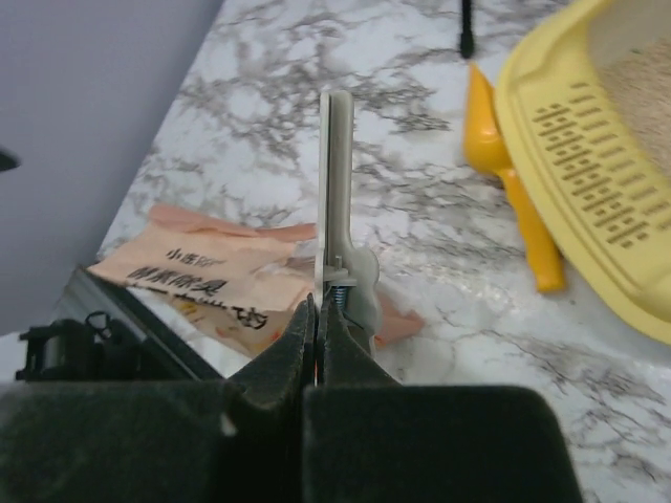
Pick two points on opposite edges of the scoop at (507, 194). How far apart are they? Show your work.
Real span ≈ 19.2 cm
Opposite edges: (467, 95), (547, 291)
Span in pixels = √((547 - 467)² + (291 - 95)²) = 212 px
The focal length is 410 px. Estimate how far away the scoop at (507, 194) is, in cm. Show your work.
Distance from the camera = focal length × real span / span in pixels = 410 × 19.2 / 212 = 37.1 cm
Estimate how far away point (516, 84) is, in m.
0.318
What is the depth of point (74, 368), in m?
0.492
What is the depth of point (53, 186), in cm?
69.5
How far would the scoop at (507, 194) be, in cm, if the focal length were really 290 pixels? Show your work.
Distance from the camera = focal length × real span / span in pixels = 290 × 19.2 / 212 = 26.3 cm
